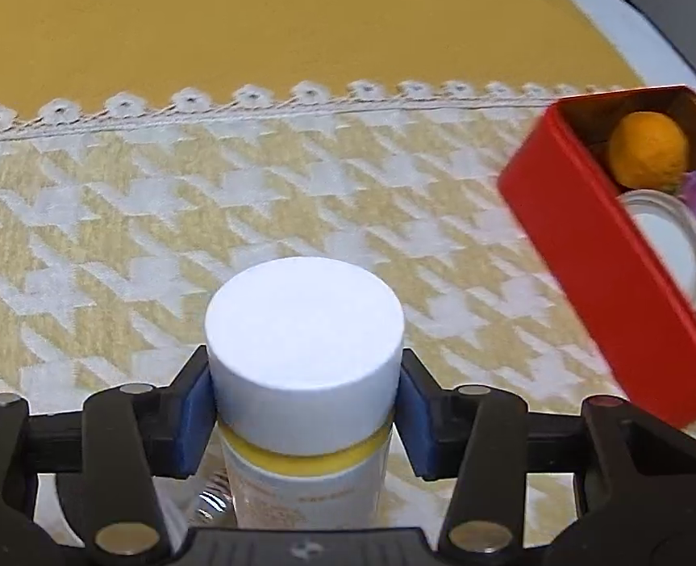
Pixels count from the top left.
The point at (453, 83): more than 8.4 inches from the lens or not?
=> Yes.
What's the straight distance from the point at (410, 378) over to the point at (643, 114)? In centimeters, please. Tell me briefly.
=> The real-world distance between the point at (410, 378) and the point at (643, 114) is approximately 30.1 centimeters.
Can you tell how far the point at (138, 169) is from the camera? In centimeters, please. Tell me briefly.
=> The range from the camera to the point at (138, 169) is 27.3 centimeters.
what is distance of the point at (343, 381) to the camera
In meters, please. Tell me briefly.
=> The range from the camera to the point at (343, 381) is 0.113 meters.
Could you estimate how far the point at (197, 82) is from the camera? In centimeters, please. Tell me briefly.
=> The distance between the lens and the point at (197, 82) is 31.2 centimeters.
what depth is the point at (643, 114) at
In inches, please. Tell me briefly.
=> The point at (643, 114) appears at a camera distance of 13.3 inches.
